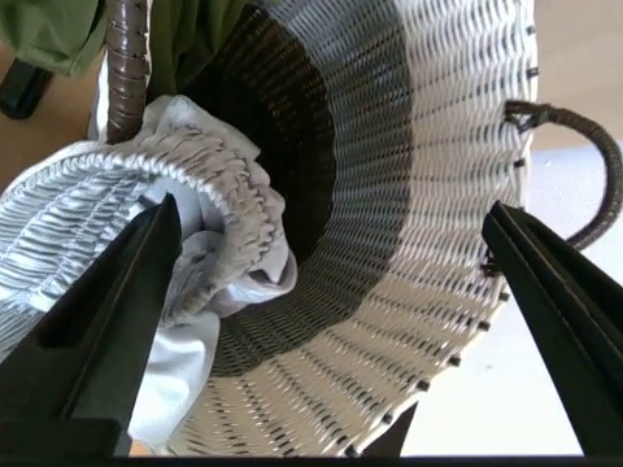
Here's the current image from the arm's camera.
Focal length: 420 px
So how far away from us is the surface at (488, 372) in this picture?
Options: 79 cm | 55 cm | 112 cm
79 cm
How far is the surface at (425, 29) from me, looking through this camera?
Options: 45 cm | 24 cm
45 cm
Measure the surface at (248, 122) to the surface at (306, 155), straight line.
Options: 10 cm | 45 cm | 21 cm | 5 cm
10 cm
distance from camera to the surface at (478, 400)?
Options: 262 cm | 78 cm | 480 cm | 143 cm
78 cm
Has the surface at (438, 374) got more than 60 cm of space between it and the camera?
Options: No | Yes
No
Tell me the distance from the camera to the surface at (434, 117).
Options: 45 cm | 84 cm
45 cm
